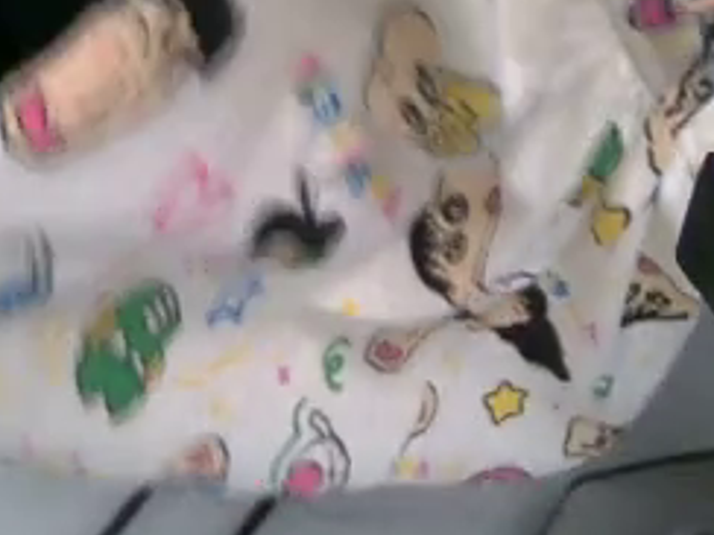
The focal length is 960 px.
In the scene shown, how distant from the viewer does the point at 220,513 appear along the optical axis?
3.963ft

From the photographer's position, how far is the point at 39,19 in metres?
0.46

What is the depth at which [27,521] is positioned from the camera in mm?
1240

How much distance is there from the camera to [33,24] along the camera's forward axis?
18.32 inches

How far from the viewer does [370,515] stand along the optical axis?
1181 millimetres

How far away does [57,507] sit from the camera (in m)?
1.25

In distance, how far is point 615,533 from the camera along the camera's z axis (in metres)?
0.89

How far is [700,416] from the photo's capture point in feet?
3.87

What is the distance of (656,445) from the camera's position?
1.16 meters
